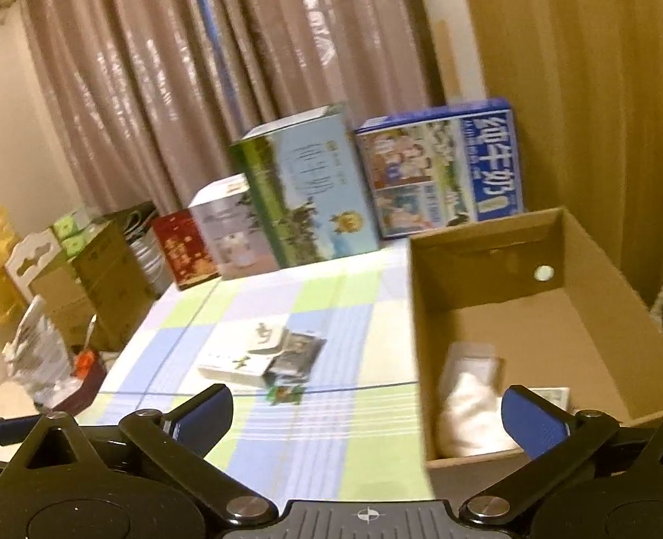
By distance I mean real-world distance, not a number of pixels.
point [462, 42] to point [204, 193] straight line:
63.7 cm
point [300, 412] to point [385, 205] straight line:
42.3 cm
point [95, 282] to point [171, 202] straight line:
60.7 cm
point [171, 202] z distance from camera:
177.6 cm
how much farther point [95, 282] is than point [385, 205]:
52.7 cm
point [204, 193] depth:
80.0 cm
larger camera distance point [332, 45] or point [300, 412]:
Point [332, 45]
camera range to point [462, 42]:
77.7 cm
